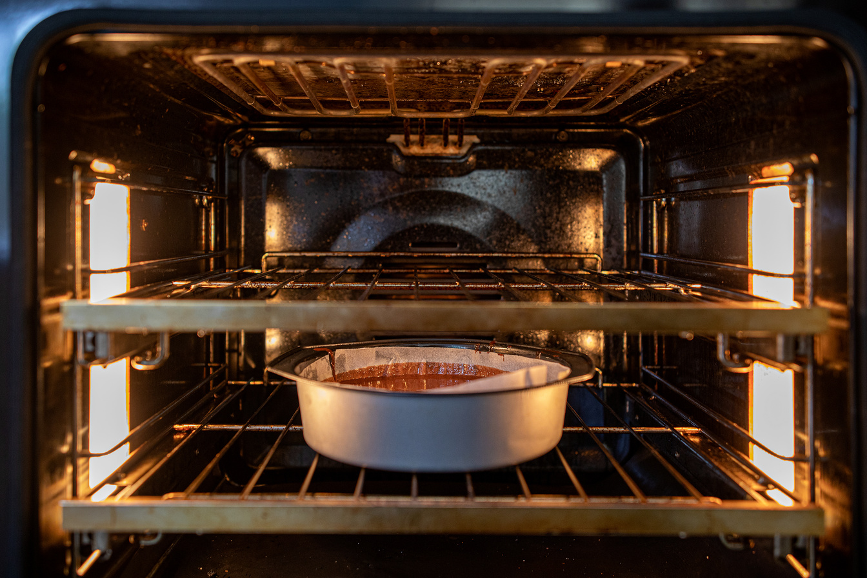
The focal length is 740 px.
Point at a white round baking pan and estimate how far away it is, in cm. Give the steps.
Position in the image: (429, 414)
Edges: (302, 406), (564, 409)
Apparent span = √((564 - 302)² + (409 - 406)²) = 262 px
True span ≈ 22.0 cm
Distance = focal length · true span / apparent span = 740 · 22.0 / 262 = 62.1 cm
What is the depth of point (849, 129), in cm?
53.8
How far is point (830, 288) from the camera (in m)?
0.56
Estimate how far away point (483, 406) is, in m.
0.60
